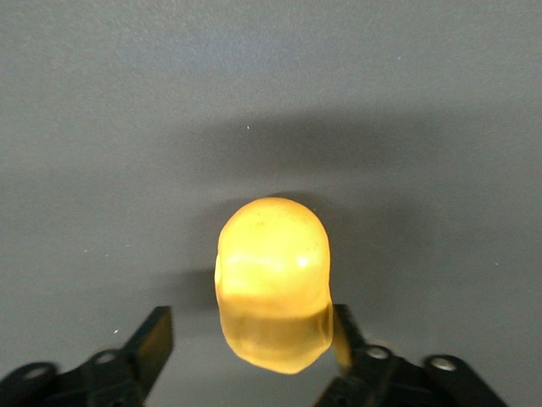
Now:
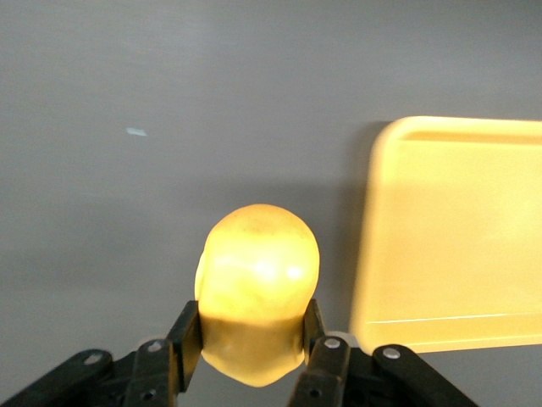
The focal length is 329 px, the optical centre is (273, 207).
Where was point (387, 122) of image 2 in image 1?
out of view
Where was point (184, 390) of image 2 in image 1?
on the gripper
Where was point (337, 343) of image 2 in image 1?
on the gripper
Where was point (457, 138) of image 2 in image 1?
out of view
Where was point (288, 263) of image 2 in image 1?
moved
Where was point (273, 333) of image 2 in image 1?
moved
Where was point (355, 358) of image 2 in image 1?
on the gripper
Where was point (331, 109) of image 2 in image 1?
out of view
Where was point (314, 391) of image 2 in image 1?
on the gripper
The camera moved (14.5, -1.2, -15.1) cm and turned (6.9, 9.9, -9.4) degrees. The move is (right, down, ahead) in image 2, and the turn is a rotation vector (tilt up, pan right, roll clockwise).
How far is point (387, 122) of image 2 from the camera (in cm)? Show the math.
Same point in image 1: out of view, so can't triangulate
Depth ≈ 32.8 cm
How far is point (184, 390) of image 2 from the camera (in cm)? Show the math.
Same point in image 1: it moves with the camera, so can't triangulate
Depth ≈ 12.7 cm
